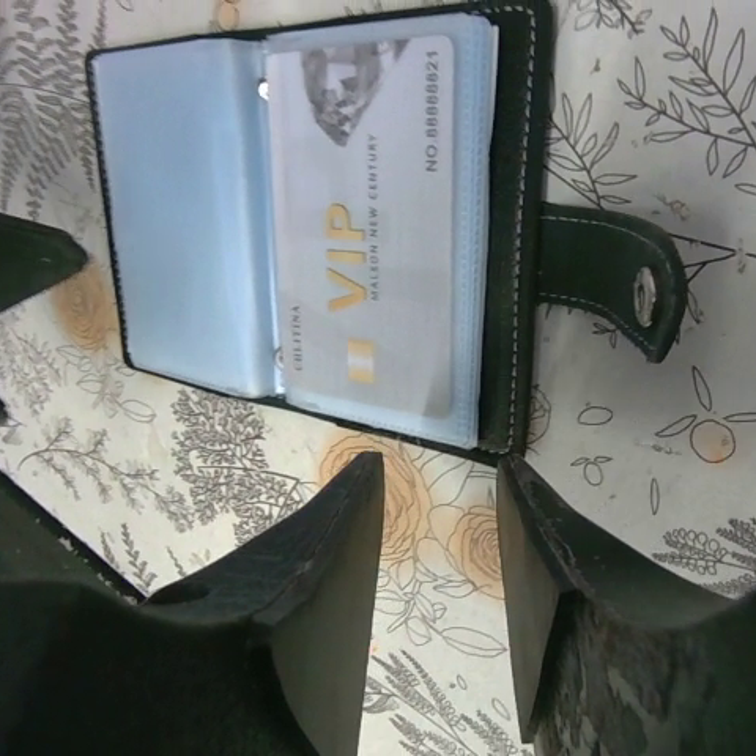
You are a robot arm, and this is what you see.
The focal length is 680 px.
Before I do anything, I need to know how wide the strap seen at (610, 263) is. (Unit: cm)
2.1 cm
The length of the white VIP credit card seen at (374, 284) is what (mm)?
92 mm
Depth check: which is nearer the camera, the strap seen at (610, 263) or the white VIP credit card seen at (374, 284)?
The strap
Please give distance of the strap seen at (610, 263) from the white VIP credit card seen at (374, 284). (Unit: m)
0.058 m
